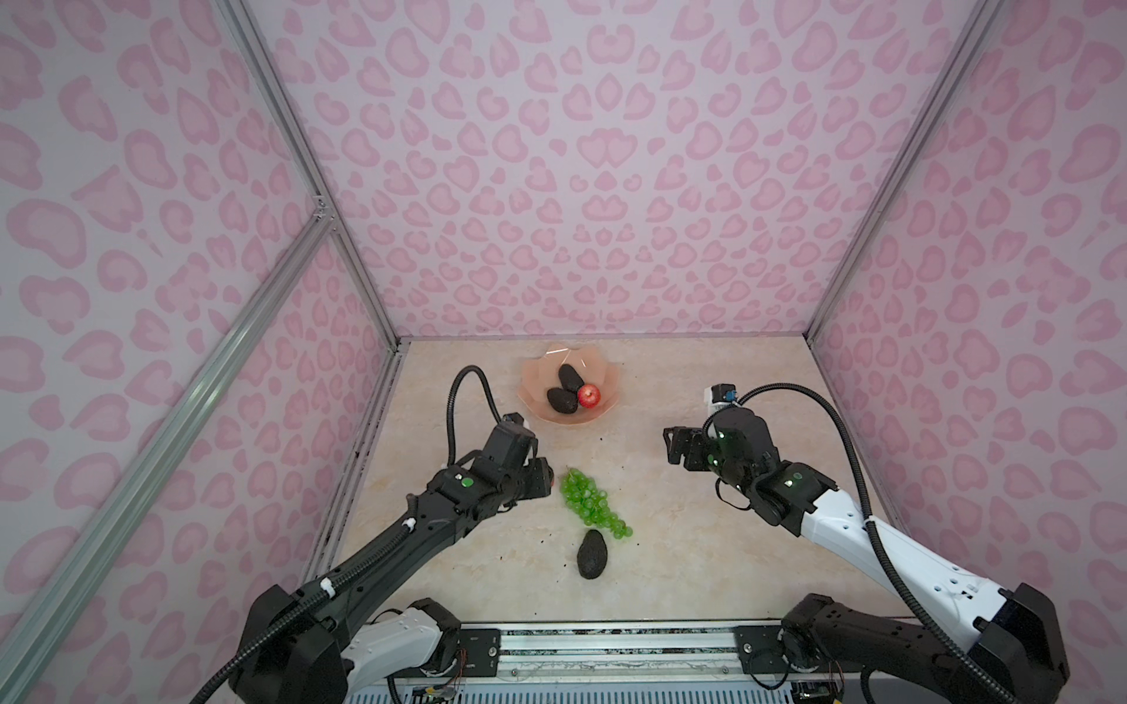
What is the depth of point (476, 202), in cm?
96.9
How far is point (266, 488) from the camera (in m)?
0.796
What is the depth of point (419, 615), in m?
0.642
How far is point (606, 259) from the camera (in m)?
1.085
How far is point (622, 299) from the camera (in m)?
1.173
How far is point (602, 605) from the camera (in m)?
0.808
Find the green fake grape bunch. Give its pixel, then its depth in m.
(578, 490), 0.907 m
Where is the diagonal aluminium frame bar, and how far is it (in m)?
(319, 222), 0.908 m
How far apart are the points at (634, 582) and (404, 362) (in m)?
0.811
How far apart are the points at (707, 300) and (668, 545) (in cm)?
64.0
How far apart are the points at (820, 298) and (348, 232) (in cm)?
119.1
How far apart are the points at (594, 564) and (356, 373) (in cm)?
74.9
